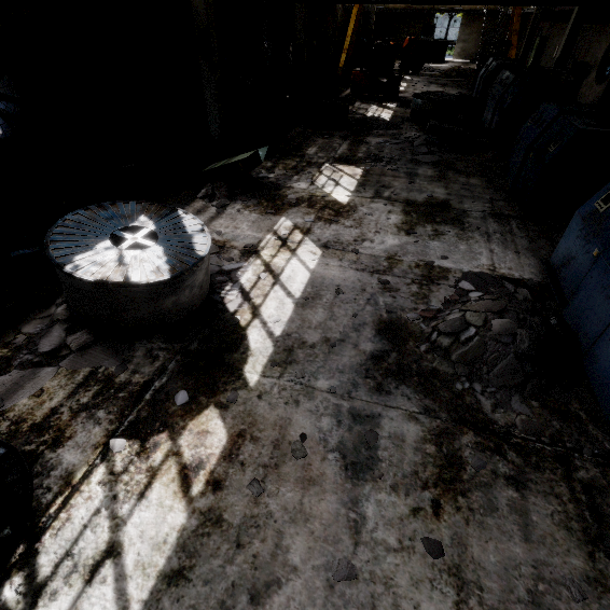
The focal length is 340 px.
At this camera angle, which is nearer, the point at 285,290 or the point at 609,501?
the point at 609,501

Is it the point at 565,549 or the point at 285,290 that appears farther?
the point at 285,290

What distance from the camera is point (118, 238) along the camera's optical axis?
5.03m

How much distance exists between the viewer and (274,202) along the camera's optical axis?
851 centimetres

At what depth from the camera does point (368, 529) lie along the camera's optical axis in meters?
2.98

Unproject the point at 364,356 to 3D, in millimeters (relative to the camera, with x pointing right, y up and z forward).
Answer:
(800, -690, 4604)

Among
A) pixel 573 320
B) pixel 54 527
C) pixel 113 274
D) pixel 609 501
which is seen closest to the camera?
pixel 54 527

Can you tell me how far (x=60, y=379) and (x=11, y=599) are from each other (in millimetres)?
2257

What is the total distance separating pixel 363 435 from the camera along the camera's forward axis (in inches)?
145

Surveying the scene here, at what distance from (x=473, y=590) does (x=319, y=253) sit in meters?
5.25

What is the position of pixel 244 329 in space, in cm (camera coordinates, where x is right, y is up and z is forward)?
(-88, -35, 497)

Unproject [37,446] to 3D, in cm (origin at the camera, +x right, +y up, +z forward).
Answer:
(-279, -148, 352)

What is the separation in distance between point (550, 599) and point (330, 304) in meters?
3.97

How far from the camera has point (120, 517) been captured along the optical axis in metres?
3.01

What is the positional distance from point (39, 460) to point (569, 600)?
4.88 meters

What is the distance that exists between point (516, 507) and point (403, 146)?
1206cm

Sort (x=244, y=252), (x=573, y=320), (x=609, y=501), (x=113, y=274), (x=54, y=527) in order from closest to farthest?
(x=54, y=527), (x=609, y=501), (x=113, y=274), (x=573, y=320), (x=244, y=252)

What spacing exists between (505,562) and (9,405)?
5.29 meters

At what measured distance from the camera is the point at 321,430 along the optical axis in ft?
12.2

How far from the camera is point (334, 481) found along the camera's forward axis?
331cm

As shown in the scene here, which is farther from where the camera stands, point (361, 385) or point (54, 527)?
point (361, 385)

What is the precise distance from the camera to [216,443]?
3.59 m

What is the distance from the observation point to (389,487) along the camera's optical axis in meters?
3.27
